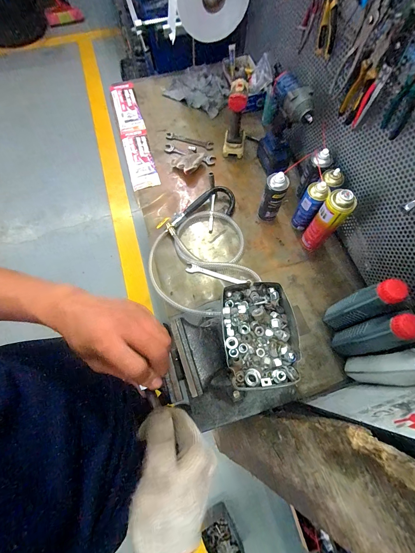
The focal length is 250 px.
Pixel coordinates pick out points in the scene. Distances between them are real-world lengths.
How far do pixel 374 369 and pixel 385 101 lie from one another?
58.6 centimetres

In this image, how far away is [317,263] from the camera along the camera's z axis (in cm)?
79.8

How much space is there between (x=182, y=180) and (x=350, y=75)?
1.843 ft

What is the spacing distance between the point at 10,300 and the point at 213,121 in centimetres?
101.6

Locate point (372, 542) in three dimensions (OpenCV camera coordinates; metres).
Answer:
(0.223, 0.359, 0.342)

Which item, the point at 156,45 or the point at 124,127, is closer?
the point at 124,127

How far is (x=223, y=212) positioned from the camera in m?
0.865

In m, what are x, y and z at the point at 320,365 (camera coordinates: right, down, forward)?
(0.306, 0.243, 0.685)

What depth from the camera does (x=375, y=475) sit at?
313 millimetres

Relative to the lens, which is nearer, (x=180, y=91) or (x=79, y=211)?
(x=180, y=91)

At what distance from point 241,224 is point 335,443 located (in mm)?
641

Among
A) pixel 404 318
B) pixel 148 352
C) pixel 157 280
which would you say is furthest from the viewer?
pixel 157 280

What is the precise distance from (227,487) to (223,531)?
15.8 cm

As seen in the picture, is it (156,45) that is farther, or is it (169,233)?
(156,45)

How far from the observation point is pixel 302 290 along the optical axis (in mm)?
769

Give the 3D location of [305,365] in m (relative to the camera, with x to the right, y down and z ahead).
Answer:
(0.265, 0.240, 0.682)

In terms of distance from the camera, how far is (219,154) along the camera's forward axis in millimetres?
961

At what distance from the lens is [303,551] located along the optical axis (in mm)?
1125

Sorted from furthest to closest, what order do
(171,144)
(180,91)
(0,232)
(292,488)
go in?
(0,232) > (180,91) > (171,144) > (292,488)

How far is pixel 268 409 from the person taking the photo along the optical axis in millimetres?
654

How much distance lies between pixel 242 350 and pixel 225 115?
95.5 cm

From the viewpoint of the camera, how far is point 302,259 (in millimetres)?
811

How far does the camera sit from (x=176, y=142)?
100.1 cm
